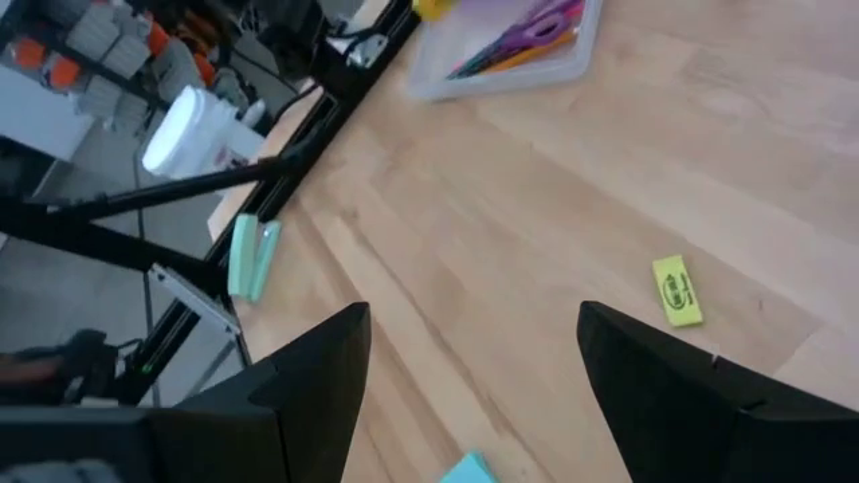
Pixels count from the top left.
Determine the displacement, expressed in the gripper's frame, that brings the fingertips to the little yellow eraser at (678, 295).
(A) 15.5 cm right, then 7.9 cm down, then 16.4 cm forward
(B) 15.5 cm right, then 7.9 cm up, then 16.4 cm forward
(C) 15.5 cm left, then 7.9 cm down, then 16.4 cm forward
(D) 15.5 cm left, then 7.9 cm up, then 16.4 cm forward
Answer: A
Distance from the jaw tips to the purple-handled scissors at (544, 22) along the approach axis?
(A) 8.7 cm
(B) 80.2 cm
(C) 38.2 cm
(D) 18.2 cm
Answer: C
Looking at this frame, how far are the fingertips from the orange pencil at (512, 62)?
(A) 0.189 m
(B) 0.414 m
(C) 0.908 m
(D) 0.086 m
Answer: B
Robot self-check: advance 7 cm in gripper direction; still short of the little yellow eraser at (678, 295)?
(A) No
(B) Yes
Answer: B
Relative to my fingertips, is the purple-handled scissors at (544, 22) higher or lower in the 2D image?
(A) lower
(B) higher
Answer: B
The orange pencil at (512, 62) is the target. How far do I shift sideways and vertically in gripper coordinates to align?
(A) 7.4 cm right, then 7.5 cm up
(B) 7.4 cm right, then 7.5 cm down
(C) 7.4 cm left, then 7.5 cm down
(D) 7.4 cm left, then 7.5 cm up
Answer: A
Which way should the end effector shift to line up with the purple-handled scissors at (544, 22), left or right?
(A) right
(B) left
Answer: A
